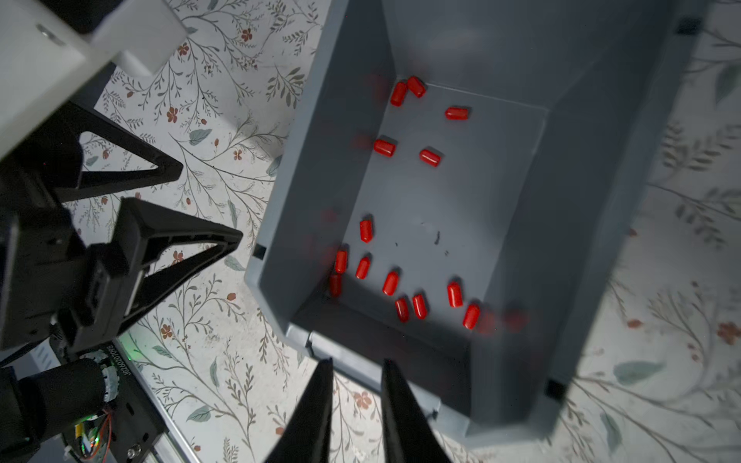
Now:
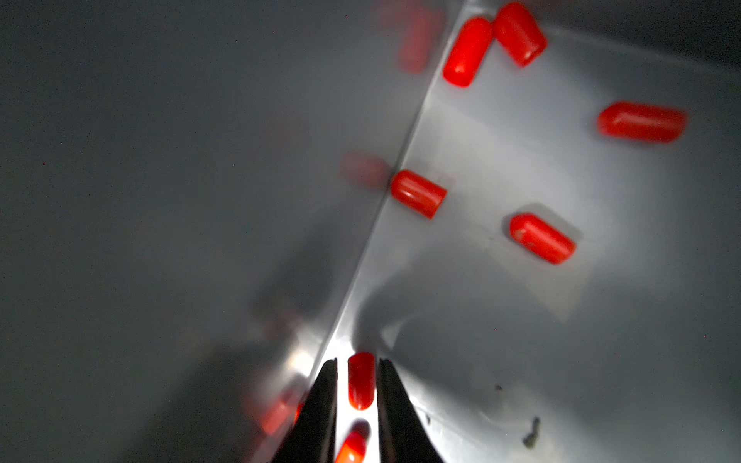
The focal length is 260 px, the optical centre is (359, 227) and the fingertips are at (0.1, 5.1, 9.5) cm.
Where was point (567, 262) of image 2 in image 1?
[439, 165]
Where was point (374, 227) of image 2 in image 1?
[368, 163]
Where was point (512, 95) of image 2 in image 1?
[416, 107]
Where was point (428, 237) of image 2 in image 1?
[390, 164]
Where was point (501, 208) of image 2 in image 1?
[416, 149]
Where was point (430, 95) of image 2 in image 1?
[387, 109]
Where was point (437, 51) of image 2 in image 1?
[388, 93]
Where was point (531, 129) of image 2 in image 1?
[423, 119]
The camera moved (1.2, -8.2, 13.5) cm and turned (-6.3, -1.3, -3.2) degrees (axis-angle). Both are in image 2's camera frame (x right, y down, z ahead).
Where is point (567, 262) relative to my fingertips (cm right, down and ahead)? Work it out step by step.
Same point in image 1: (439, 165)
Lens distortion: small, but non-square pixels can throw off triangulation
Estimated depth: about 8.4 cm
Right of the camera = (x - centre x) * depth / focal length = (567 - 359) * 8.4 / 260 = 6.7 cm
Down from the camera = (y - centre y) * depth / focal length = (262 - 227) * 8.4 / 260 = 1.1 cm
Offset = (right, down, depth) - fingertips = (6.7, 1.1, 8.4) - (0.1, 5.1, 9.5) = (6.6, -4.0, -1.1) cm
Is that point where the fingertips would close? no
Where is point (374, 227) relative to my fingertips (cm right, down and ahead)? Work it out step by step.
Same point in image 1: (368, 163)
Lens distortion: small, but non-square pixels can throw off triangulation
Estimated depth: about 10.0 cm
Right of the camera = (x - centre x) * depth / focal length = (374 - 359) * 10.0 / 260 = 0.6 cm
Down from the camera = (y - centre y) * depth / focal length = (227 - 227) * 10.0 / 260 = 0.0 cm
Offset = (right, down, depth) - fingertips = (0.6, 0.0, 10.0) - (0.1, 5.1, 9.5) = (0.5, -5.1, 0.5) cm
Is that point where the fingertips would close? no
